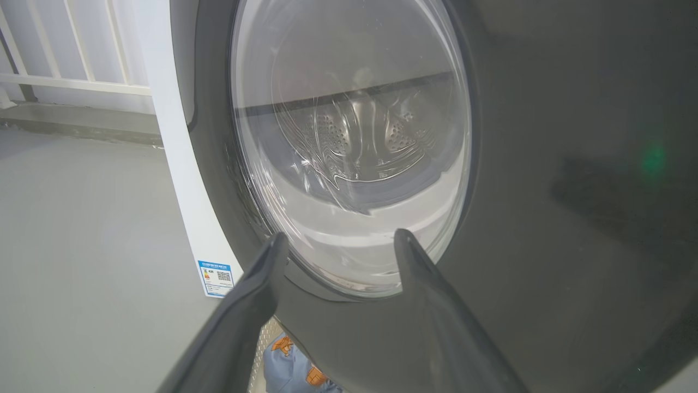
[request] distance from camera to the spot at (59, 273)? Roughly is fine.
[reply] 607 millimetres or so.
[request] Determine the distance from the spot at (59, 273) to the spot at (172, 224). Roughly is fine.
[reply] roughly 270 millimetres
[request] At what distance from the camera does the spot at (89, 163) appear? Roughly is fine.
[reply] Looks like 1029 millimetres.
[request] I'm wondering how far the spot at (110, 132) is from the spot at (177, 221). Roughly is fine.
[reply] Looks like 644 millimetres.
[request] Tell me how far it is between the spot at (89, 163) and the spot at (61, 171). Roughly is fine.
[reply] My estimate is 92 millimetres.
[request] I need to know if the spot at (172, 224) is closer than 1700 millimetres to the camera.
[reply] Yes
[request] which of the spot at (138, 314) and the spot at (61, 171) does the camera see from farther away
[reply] The spot at (61, 171) is the farther one.
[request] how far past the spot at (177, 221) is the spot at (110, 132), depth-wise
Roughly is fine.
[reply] That's about 277 millimetres.
